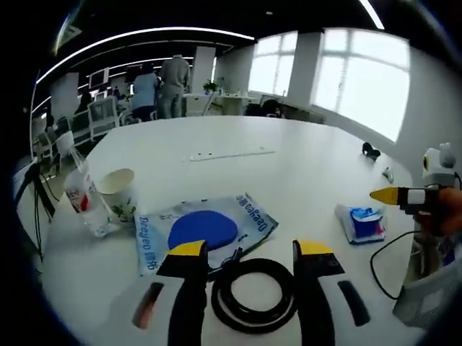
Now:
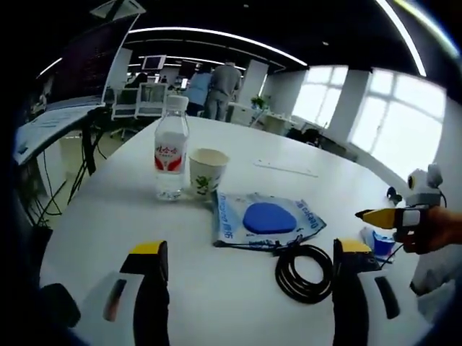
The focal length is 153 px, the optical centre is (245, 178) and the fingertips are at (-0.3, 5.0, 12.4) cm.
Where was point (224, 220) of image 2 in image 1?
[146, 248]
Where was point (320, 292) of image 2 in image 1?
[277, 317]
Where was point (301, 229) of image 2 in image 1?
[244, 237]
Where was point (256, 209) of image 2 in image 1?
[183, 224]
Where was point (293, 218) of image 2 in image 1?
[233, 224]
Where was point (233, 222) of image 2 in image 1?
[158, 248]
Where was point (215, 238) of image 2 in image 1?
[139, 273]
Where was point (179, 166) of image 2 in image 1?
[88, 203]
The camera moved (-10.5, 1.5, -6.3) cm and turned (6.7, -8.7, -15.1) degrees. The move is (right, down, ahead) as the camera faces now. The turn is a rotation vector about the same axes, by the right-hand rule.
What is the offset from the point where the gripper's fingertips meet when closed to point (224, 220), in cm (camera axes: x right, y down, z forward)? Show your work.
Match in image 1: (146, 248)
Lens distortion: too large to triangulate
Estimated depth ≈ 24.4 cm
Right of the camera ≈ -3.5 cm
Down from the camera ≈ 6.9 cm
From the fingertips = (right, down, depth) - fingertips = (-3.5, 6.9, 24.4) - (-0.3, 5.0, 12.4) = (-3.2, 1.9, 12.0) cm
If I closed now, would that point be between the fingertips? no
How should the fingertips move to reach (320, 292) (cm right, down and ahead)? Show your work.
Match in image 1: (277, 317)
Lens distortion: too large to triangulate
Estimated depth ≈ 16.0 cm
Right of the camera ≈ 11.1 cm
Down from the camera ≈ 17.0 cm
From the fingertips = (right, down, depth) - fingertips = (11.1, 17.0, 16.0) - (-0.3, 5.0, 12.4) = (11.4, 12.0, 3.6) cm
If I closed now, would that point be between the fingertips? no
